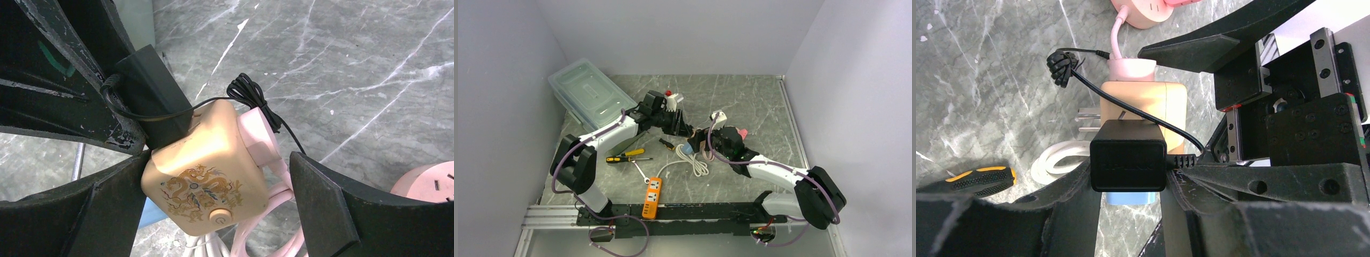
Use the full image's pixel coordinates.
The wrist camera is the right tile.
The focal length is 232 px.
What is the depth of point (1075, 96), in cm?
26.7
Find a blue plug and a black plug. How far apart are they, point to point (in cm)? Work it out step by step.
Blue plug: pixel (1130, 199), depth: about 16.6 cm
Black plug: pixel (1129, 155), depth: about 10.7 cm
Gap across the image: about 3.8 cm
Depth gap = 16.6 - 10.7 = 5.9 cm
Straight-line distance = sqrt(gap across the image^2 + depth gap^2) = sqrt(3.8^2 + 5.9^2) = 7.0 cm
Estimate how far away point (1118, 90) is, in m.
0.148
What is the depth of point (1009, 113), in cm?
22.5
